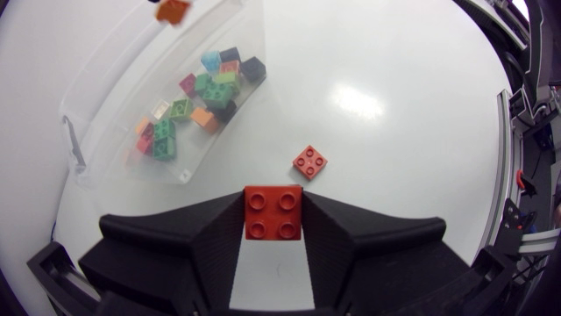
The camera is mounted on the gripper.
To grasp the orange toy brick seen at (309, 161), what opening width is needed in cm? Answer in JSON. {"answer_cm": 3.3}
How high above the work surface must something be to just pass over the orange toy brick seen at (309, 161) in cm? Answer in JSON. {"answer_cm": 2.2}
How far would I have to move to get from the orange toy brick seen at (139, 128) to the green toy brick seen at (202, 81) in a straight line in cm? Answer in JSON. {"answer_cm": 7.9}
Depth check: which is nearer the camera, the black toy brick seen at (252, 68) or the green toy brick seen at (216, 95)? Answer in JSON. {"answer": "green toy brick"}
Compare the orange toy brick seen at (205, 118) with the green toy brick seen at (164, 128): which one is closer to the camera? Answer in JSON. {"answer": "green toy brick"}
